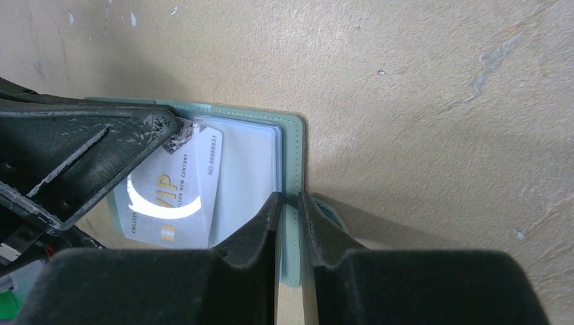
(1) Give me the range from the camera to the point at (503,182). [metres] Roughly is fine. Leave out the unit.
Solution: 0.11
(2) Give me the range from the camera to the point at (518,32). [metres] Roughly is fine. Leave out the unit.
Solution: 0.09
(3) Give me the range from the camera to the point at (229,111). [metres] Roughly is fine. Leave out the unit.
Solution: 0.16
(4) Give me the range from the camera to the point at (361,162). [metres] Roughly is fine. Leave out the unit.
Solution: 0.13
